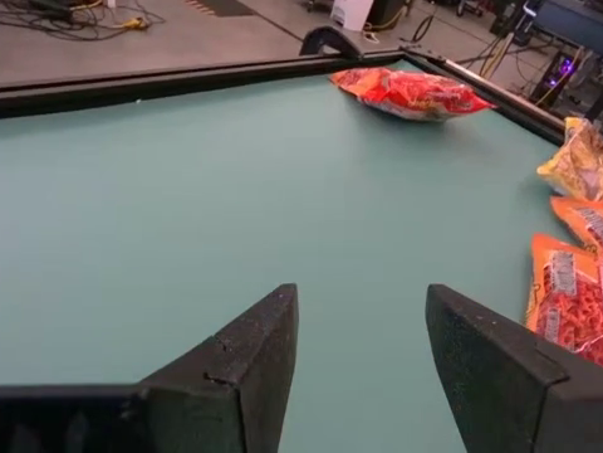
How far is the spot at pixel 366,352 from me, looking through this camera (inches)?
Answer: About 8.3in.
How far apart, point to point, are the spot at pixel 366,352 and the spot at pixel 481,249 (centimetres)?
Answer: About 15.2cm.
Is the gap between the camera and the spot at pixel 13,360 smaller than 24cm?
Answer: Yep.
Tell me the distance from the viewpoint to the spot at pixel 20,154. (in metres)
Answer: About 0.259m.
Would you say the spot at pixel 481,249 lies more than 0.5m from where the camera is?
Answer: Nope.
